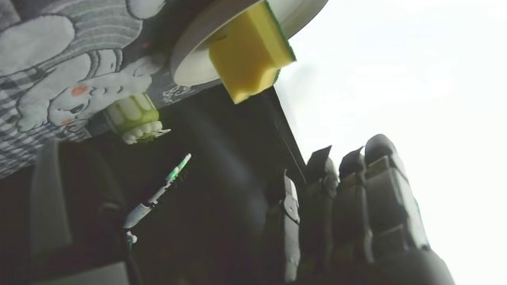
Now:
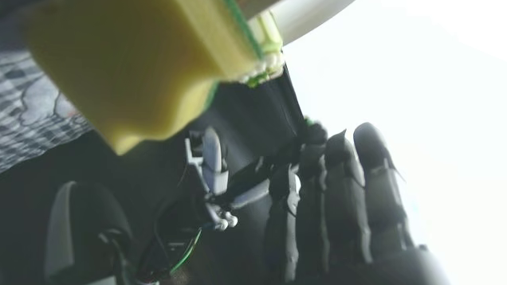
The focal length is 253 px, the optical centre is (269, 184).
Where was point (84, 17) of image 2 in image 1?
moved
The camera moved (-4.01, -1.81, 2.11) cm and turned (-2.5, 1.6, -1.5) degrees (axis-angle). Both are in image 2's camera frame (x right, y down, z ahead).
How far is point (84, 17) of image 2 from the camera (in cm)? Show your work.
Match in image 1: it moved, so can't triangulate
Depth ≈ 8.9 cm
